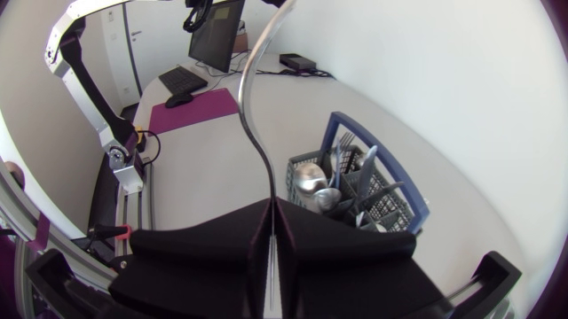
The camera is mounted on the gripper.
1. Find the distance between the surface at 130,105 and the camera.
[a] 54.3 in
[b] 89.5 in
b
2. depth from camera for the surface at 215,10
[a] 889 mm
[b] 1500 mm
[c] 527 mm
a
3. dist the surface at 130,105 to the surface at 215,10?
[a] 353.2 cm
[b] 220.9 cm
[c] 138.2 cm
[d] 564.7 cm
b
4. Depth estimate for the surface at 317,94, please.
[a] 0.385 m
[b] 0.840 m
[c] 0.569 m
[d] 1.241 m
b
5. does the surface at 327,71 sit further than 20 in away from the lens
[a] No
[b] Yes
b
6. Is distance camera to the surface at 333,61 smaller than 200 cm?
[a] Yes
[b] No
a
